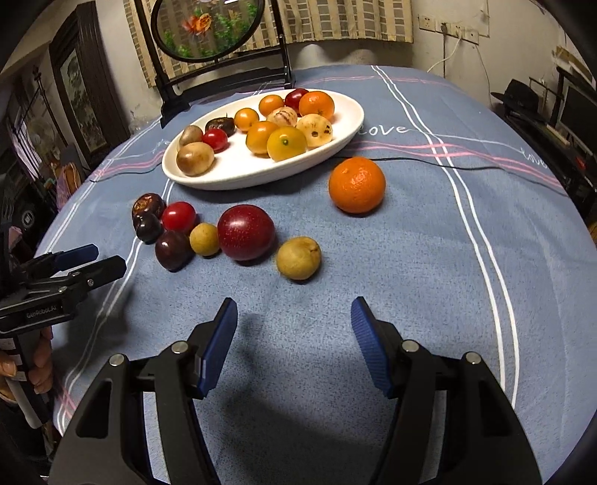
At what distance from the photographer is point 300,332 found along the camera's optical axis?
0.123 meters

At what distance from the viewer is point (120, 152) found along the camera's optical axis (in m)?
0.401

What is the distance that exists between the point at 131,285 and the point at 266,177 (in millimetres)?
155

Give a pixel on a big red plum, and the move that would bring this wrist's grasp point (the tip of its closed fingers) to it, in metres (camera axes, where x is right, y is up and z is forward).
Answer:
[245,232], offset (-0.032, 0.043, 0.011)

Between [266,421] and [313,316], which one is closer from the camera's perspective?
[266,421]

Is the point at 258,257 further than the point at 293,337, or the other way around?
the point at 258,257

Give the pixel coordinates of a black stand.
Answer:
[233, 81]

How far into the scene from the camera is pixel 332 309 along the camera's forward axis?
12.8 cm

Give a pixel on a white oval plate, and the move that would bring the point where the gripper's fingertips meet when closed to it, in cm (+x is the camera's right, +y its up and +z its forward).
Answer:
(246, 175), offset (-4.0, 9.0, 4.5)

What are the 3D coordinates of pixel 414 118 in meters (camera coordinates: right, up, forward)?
(0.166, 0.175, 0.253)

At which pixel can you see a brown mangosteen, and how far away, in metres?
(147, 204), 0.206 metres

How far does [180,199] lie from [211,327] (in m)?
0.182

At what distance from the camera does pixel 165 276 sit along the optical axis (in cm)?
16.4

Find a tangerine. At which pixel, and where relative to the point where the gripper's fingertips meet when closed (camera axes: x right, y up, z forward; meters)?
(356, 184), offset (0.042, 0.078, 0.023)

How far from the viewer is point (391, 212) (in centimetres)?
16.6

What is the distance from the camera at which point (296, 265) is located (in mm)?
132

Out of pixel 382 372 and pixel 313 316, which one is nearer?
pixel 382 372

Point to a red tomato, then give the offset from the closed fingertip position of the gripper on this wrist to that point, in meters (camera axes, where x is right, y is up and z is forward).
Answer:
(178, 215), offset (-0.102, 0.061, 0.050)

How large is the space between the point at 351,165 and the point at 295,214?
5.8cm

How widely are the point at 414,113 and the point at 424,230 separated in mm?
226

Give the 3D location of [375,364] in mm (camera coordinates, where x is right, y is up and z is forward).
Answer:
(31, -47, 77)

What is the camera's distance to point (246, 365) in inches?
4.50

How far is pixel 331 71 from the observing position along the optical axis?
1.565 ft
